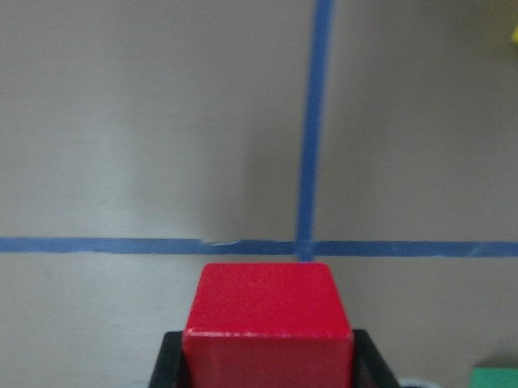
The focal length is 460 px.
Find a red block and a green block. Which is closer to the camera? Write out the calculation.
Red block: pixel (268, 335), depth: about 13.4 cm
Green block: pixel (492, 384), depth: about 27.8 cm
Depths: 13.4 < 27.8
Answer: red block
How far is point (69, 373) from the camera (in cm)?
31.0
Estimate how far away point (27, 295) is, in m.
0.298
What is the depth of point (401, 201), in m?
0.274
